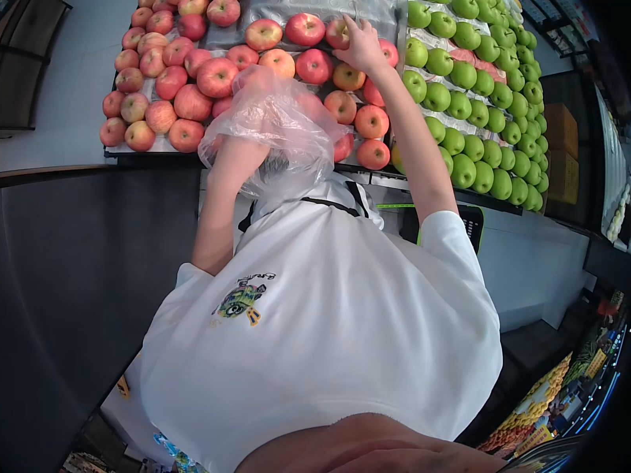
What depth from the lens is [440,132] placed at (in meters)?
0.50

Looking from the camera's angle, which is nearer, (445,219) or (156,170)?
(445,219)

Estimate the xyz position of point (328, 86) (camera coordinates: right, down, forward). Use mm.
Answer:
(43, -349, 491)

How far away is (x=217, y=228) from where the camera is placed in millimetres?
356

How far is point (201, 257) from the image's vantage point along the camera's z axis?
0.38 m

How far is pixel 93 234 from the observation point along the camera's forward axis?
0.49 meters

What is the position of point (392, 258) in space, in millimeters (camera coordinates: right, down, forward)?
(107, 30, 321)

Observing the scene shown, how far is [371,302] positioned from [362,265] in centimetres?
6.7

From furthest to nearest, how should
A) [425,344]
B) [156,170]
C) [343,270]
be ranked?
[156,170] > [343,270] > [425,344]

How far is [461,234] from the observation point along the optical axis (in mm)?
312

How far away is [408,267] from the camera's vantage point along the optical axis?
0.30 m

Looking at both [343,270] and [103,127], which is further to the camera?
[103,127]

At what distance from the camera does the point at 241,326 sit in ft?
0.73

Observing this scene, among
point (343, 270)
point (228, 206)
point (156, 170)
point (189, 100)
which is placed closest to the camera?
point (343, 270)

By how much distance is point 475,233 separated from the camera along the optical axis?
130.5 cm

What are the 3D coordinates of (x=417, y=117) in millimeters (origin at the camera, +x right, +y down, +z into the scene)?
(176, -191, 344)

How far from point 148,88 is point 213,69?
26.7 centimetres

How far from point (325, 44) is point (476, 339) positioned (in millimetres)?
608

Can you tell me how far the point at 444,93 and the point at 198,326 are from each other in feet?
2.19

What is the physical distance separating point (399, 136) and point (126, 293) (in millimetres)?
951

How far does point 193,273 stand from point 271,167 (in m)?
0.24

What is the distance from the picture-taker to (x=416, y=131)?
0.35 meters

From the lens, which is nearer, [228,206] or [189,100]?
[228,206]
